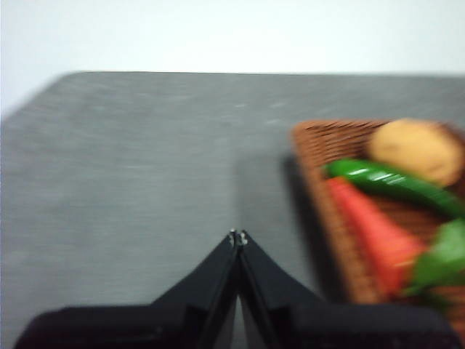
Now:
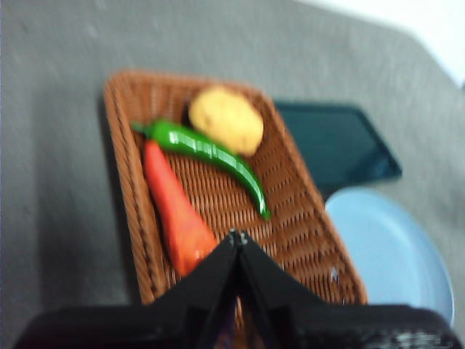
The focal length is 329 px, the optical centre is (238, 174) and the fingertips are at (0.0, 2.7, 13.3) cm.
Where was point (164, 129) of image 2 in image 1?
[348, 162]
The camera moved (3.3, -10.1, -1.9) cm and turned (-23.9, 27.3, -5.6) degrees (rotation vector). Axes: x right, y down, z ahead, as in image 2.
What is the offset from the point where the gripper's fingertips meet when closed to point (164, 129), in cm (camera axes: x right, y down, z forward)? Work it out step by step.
Same point in image 1: (348, 162)
Lens distortion: small
With the camera's turn undone = (348, 162) rotated by (23.9, -27.3, 5.6) degrees = (196, 19)
Disparity in y = 19 - 129 = -110 px
Pixels from centre = 19 - 174 = -155 px
Depth = (focal length · move down - pixels from centre · move ahead) / disparity = (329 · (-10.1) - (-155) · (-1.9)) / (-110) = (-3322.9 - 294.5) / (-110) = -3617.4 / (-110) = 32.9 cm
Right of the camera = (x - centre x) · depth / focal length = (164 - 238) · 32.9 / 329 = -7.4 cm
Down from the camera = (y - centre y) · depth / focal length = (129 - 174) · 32.9 / 329 = -4.5 cm
Offset = (right, down, depth) - fingertips = (-7.4, -4.5, 32.9) - (0.0, 2.7, 13.3) = (-7.4, -7.2, 19.6) cm
If I closed now, would that point be between the fingertips? no
